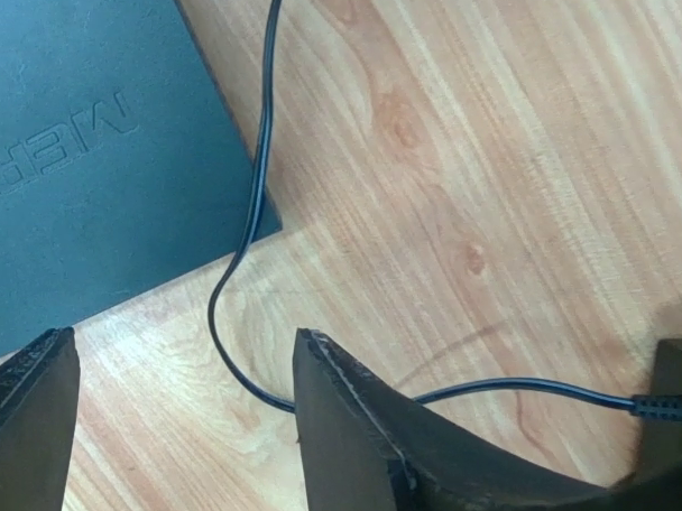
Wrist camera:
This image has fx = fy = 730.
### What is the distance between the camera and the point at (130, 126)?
Depth: 7.7in.

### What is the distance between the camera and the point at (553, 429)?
Depth: 10.1in.

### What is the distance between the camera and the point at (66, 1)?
Depth: 7.3in.

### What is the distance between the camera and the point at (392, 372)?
Depth: 9.7in.

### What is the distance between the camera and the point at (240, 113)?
Depth: 8.8in.

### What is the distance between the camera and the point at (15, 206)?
Depth: 7.7in.

